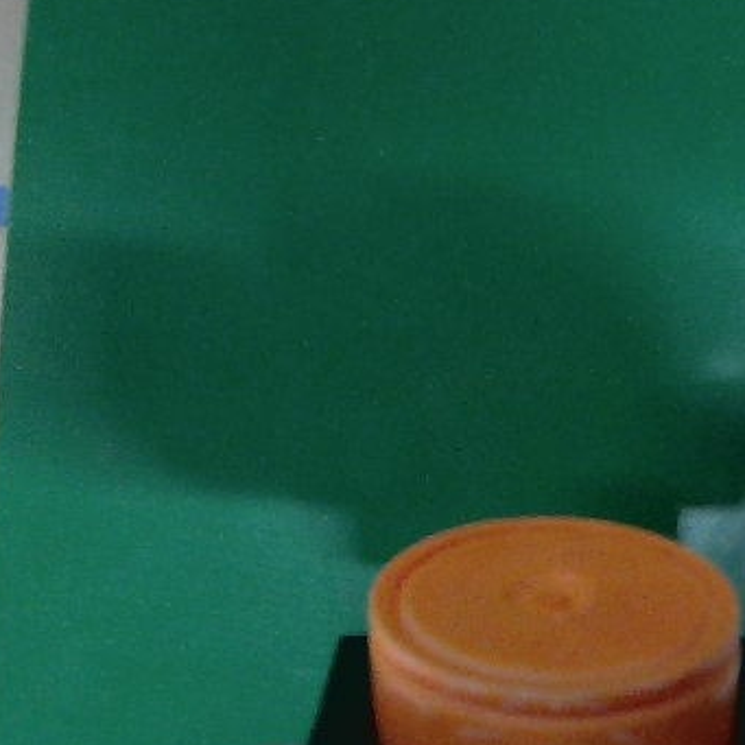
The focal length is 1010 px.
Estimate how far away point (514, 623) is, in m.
0.125
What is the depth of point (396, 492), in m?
0.183
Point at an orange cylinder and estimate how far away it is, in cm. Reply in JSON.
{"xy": [558, 654], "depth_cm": 11.8}
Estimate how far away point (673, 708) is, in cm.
11.5
